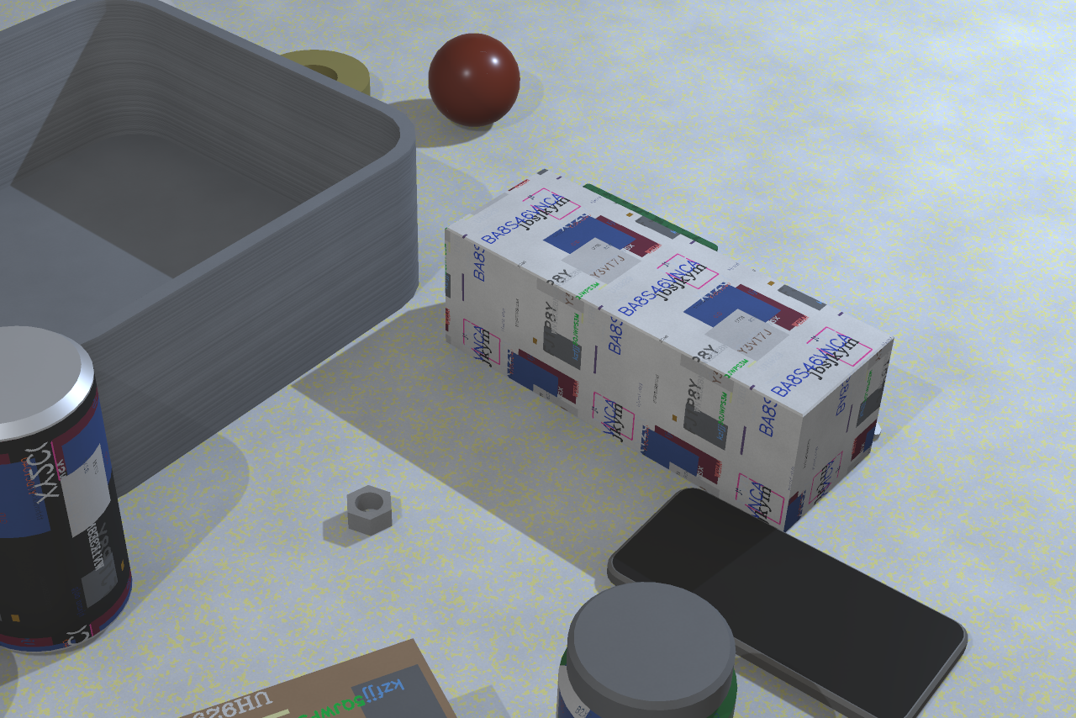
Seen from the camera, the nut at (367, 502) lies at a depth of twenty-nine inches.
Seen from the camera, the ball at (473, 80) lies at a depth of thirty-seven inches.
Seen from the camera, the spot at (449, 193) lies at a depth of thirty-seven inches.
Seen from the camera, the box at (666, 345) lies at a depth of twenty-eight inches.
Seen from the camera, the phone at (797, 607) lies at a depth of twenty-seven inches.
Seen from the camera, the spot at (559, 378) lies at a depth of thirty-one inches.
